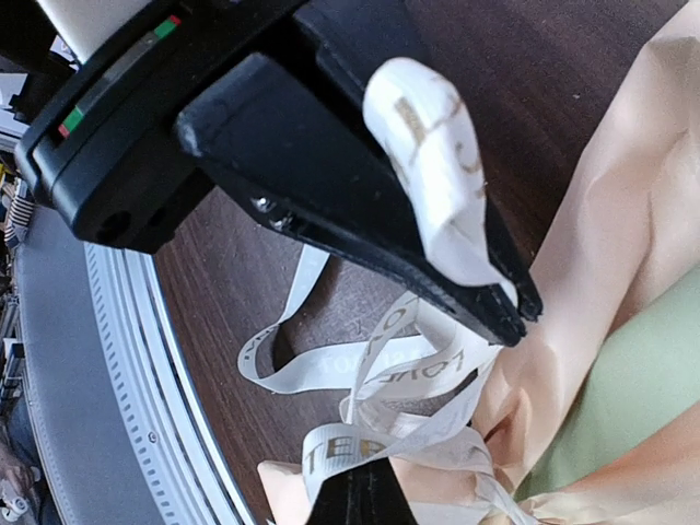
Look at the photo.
Input: depth of point [583, 359]
(Unit: m) Roughly is fine. Just the number.
Output: 0.09
Input: does point [363, 486] exceed 0.04 metres in distance from the camera
Write 1 for yes and 0 for no.
Output: 1
Input: Point [546, 504] closer than 0.2 metres to the lens? Write 1 for yes and 0 for no.
Output: 1
Input: Find out if point [271, 468] is farther than 0.27 metres from the camera
Write 1 for yes and 0 for no.
Output: 0
Input: Which is farther from the spot the photo was taken from, point [129, 493] or point [408, 382]?
Output: point [129, 493]
Input: Point [363, 301] is how far from the camera (m)? Roughly is fine. Just the number.
Output: 0.20
